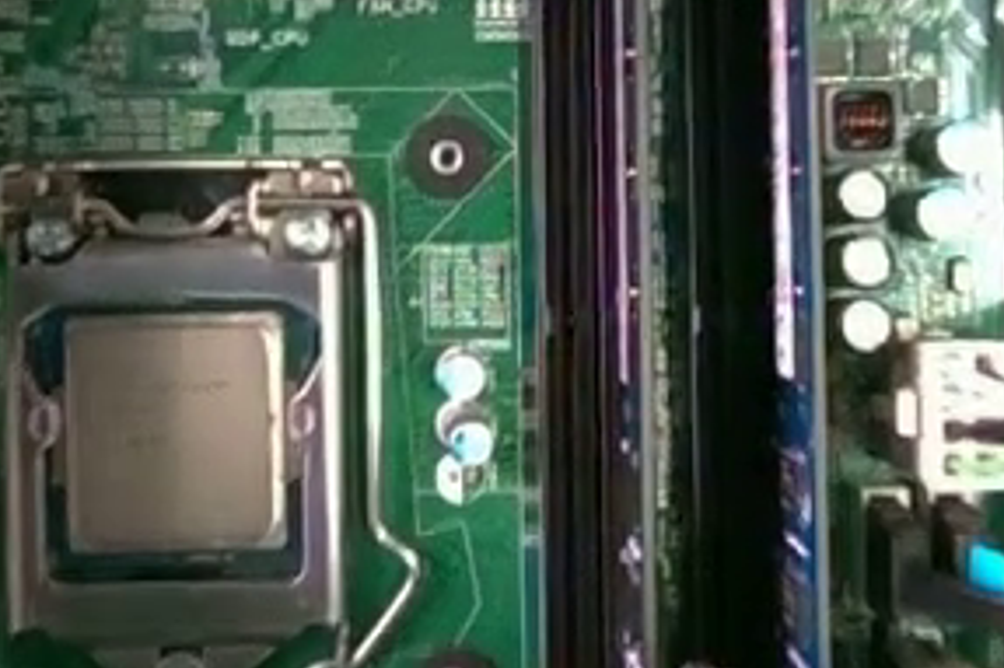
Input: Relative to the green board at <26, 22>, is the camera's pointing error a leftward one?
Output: no
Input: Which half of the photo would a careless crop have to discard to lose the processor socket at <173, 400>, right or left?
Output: left
